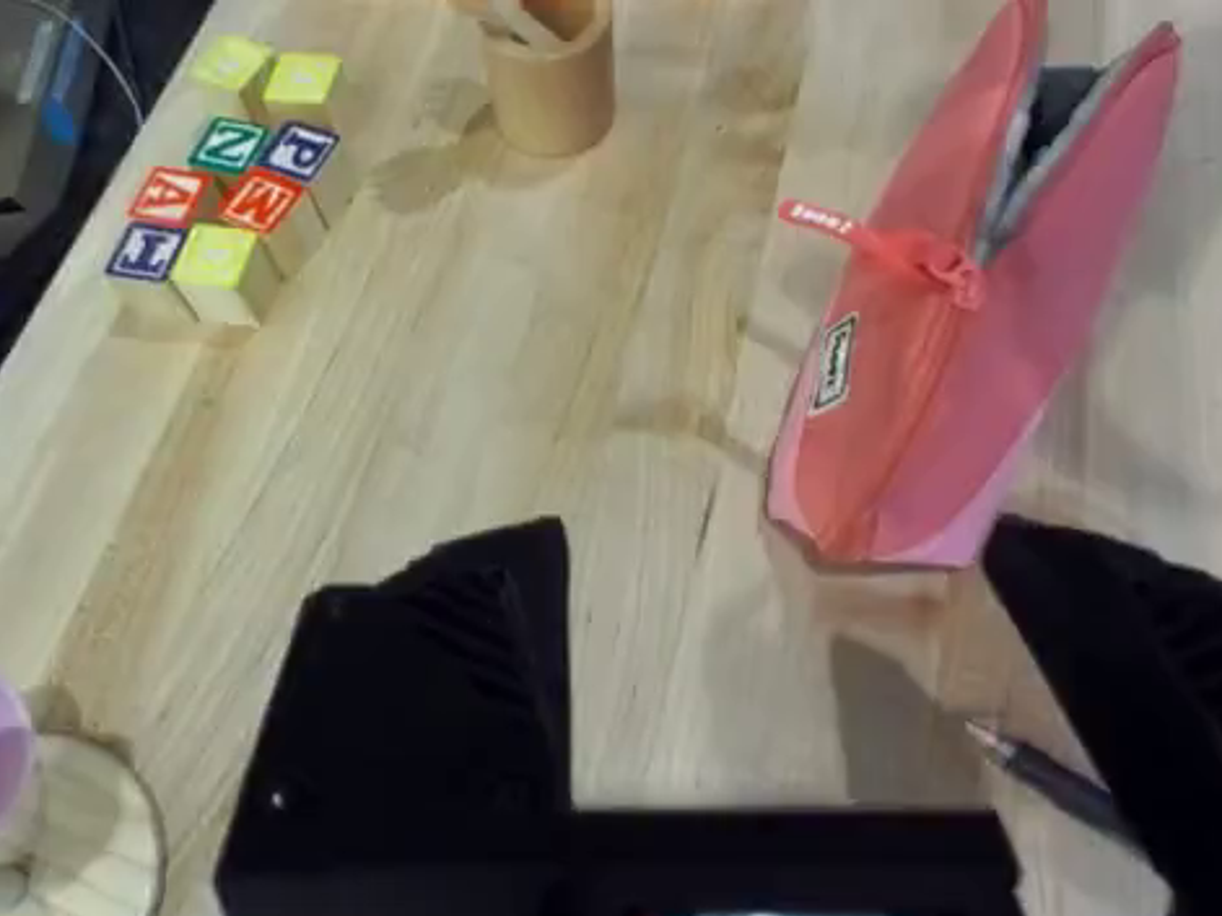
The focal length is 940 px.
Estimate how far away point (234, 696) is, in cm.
34.7
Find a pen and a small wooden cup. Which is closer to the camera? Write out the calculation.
Pen: at (1018, 756), depth ~ 31.4 cm
Small wooden cup: at (551, 86), depth ~ 41.0 cm
Compare the depths: 31.4 < 41.0
Closer: pen
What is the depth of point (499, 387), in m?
0.395
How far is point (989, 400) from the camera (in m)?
0.300
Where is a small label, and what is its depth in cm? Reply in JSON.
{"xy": [834, 372], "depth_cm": 32.6}
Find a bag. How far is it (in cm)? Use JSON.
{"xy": [989, 242], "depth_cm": 30.2}
